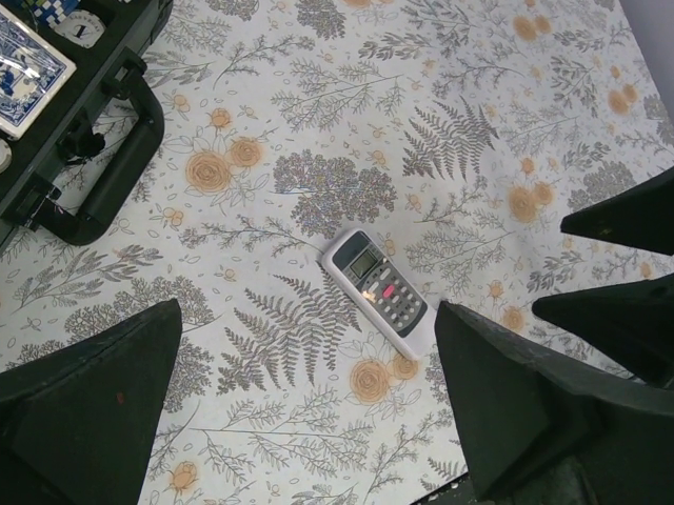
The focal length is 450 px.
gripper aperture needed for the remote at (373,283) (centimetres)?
5.3cm
